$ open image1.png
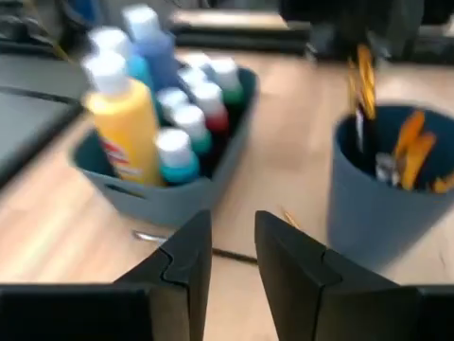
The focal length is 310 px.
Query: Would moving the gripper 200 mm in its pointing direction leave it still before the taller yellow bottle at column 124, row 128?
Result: Nope
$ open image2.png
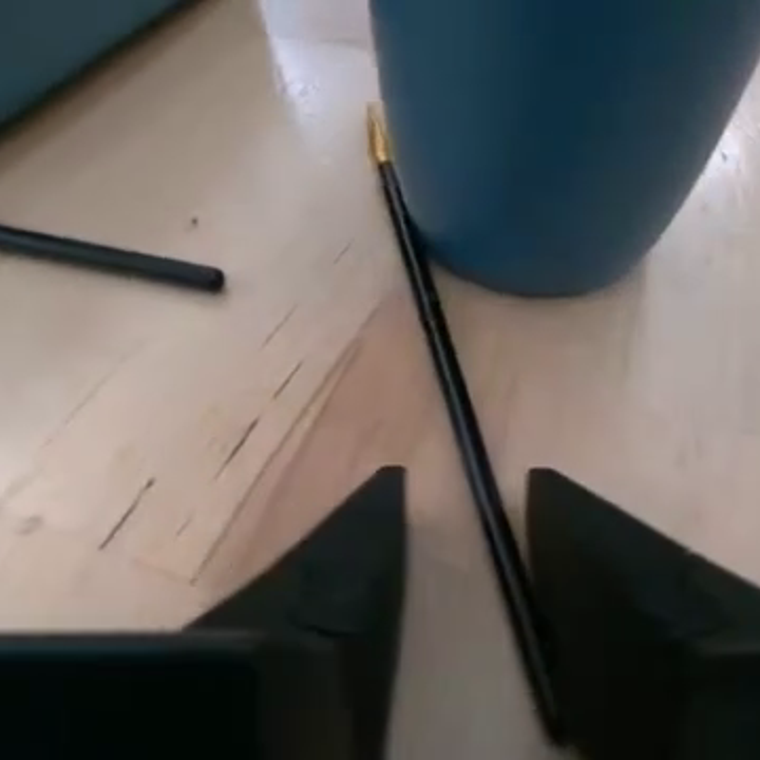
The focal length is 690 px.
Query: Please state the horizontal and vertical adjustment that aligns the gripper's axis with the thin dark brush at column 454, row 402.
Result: Move 2 mm to the left and 14 mm up.
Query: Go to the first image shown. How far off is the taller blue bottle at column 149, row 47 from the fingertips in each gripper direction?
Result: Estimate: 66 mm to the left, 68 mm up and 219 mm forward.
